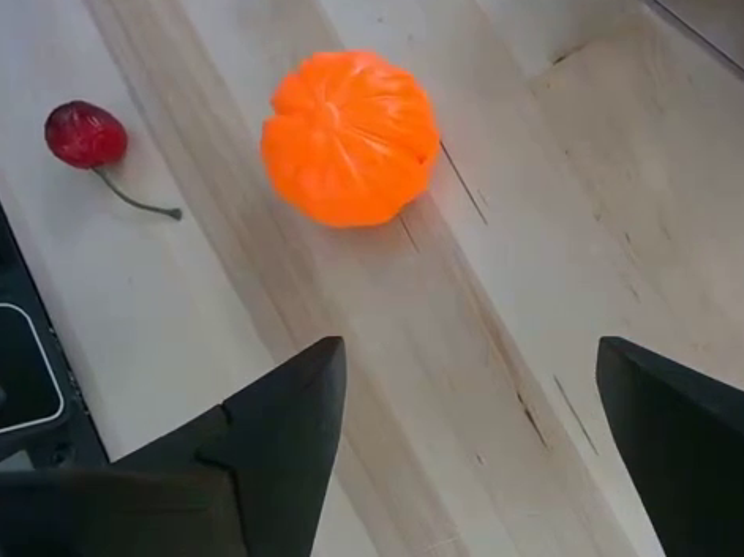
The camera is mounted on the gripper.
(1) For my lab report, what is the width of the orange fruit? Use millimeters. Tell me briefly.
Solution: 45 millimetres
